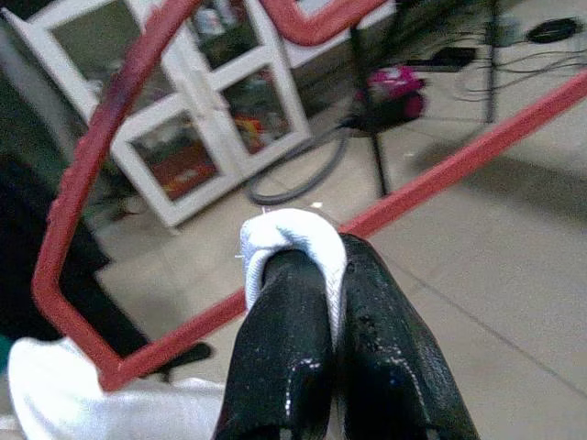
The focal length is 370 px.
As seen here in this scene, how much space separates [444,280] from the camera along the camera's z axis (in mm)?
936

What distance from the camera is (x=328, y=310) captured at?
2.61 inches

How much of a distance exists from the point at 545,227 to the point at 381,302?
1.06m

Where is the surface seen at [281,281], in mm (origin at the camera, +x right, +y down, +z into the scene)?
(-2, 12, 68)

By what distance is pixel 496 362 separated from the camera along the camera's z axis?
2.591 feet

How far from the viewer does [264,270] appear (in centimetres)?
8.2

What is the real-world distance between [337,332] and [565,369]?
0.91m

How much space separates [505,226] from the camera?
0.97m

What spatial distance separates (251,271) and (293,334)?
3.0cm

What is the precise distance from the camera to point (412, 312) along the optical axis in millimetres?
65

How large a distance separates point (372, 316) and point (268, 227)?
0.114 ft

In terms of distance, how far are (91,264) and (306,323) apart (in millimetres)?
807

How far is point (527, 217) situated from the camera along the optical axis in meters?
0.96

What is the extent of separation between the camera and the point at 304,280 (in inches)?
2.67

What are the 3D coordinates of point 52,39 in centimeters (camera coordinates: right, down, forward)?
(-71.7, -52.1, 109.7)

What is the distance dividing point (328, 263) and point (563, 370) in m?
0.91

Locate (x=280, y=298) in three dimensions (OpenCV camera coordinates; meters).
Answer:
(-0.003, 0.014, 0.065)

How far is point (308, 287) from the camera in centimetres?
6.7
